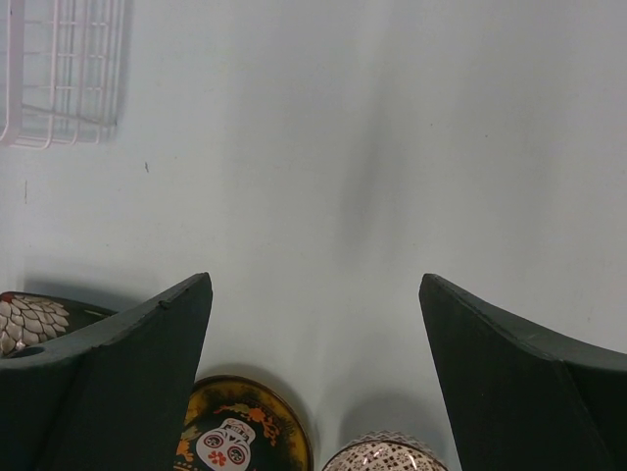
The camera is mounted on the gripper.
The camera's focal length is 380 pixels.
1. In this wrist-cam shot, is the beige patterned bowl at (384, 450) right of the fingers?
yes
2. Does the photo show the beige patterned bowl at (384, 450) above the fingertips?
no
